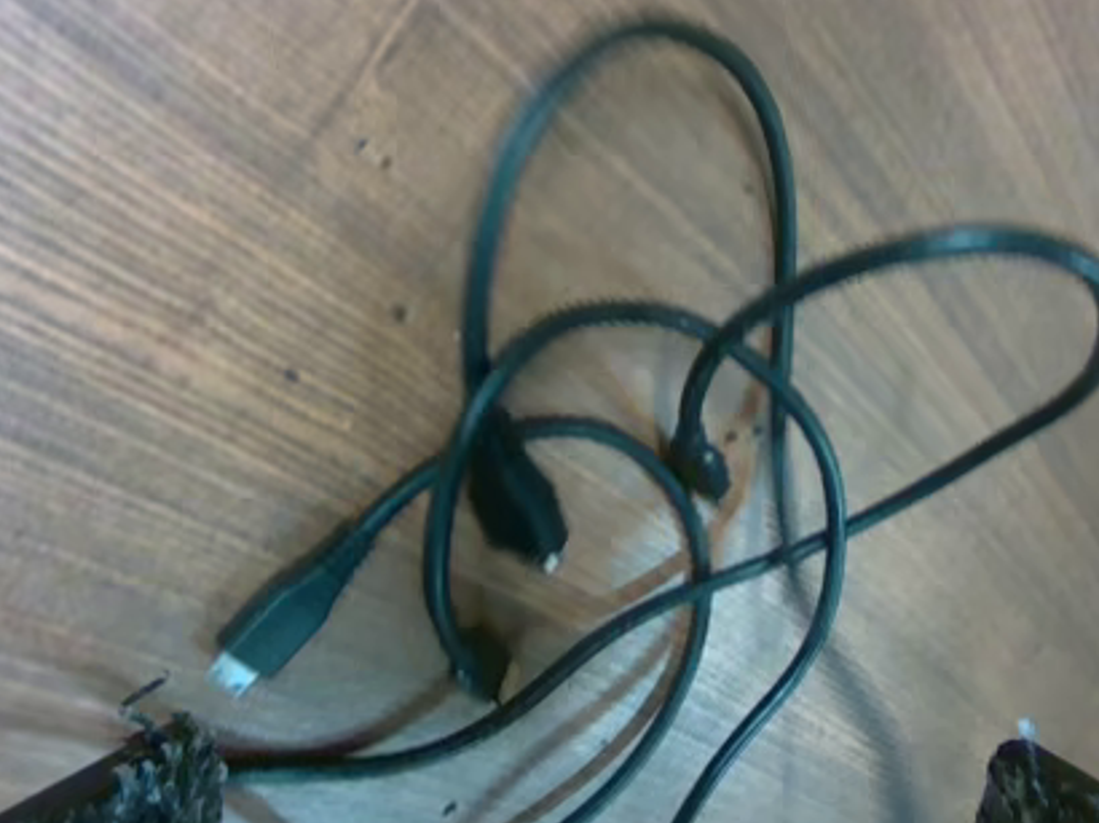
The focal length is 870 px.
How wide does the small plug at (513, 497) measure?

Maybe 20 mm.

